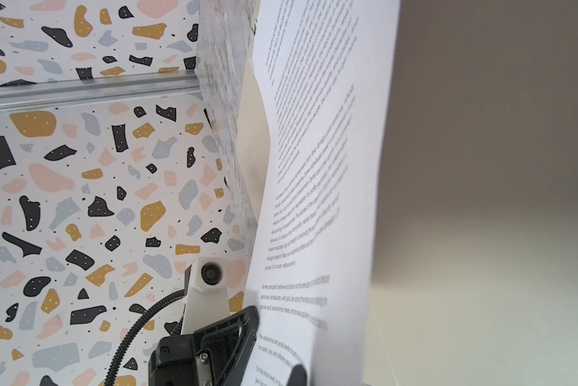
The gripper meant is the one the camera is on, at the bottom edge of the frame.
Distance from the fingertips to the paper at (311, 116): 9.4 centimeters.
